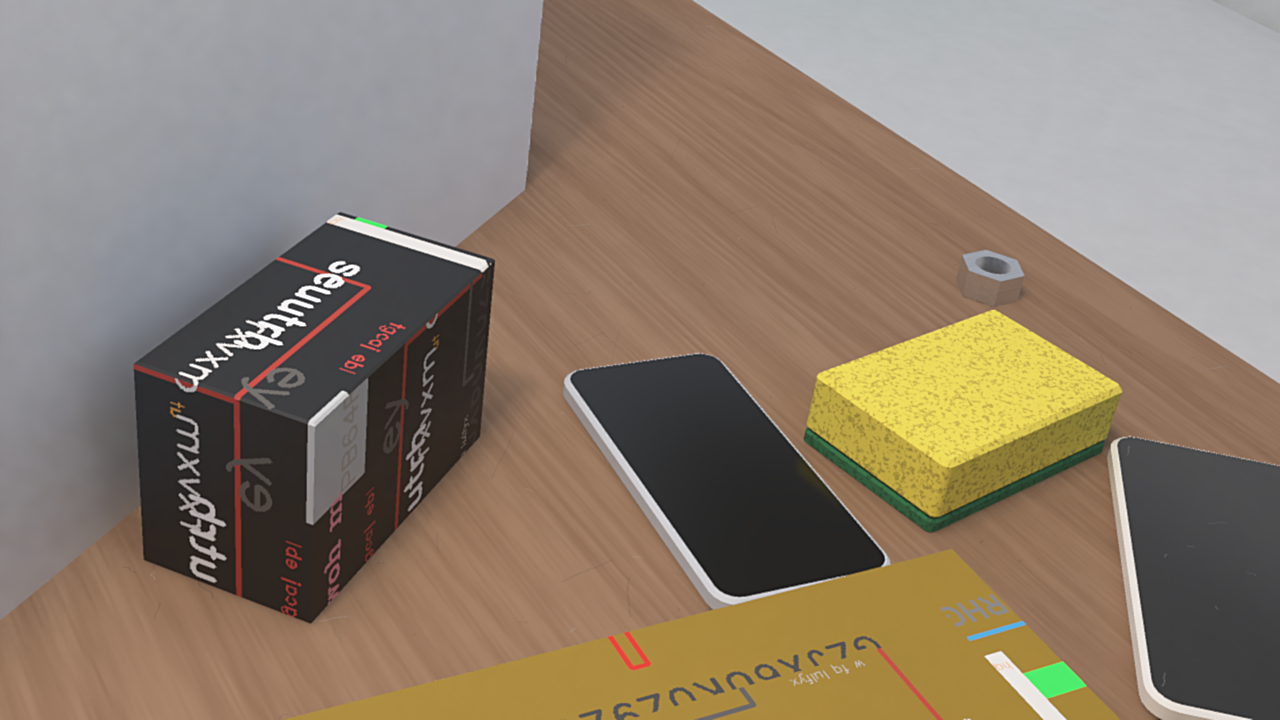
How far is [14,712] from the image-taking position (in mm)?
447

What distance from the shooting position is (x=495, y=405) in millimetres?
605

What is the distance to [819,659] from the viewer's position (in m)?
0.410

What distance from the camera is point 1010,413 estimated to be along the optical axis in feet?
1.921

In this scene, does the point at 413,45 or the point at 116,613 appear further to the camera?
the point at 413,45

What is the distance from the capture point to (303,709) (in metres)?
0.462

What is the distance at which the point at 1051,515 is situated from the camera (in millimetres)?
589

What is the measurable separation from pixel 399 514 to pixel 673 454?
0.104 meters

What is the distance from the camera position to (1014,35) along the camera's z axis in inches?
122.87

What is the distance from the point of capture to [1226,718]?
496 millimetres

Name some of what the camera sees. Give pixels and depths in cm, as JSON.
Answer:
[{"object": "phone", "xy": [718, 478], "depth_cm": 56.9}, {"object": "nut", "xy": [989, 278], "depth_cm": 71.4}]

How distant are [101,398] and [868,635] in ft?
0.797

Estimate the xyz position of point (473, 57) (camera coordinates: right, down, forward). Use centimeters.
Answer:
(-6.9, -12.5, 66.4)

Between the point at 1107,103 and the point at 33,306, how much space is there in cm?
266.2

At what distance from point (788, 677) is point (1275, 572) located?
0.802 ft

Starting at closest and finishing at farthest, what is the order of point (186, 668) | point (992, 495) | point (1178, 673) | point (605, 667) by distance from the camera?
point (605, 667) < point (186, 668) < point (1178, 673) < point (992, 495)

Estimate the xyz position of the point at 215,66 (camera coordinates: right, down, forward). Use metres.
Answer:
(-0.130, -0.090, 0.493)

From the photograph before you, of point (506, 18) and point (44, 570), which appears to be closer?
point (44, 570)
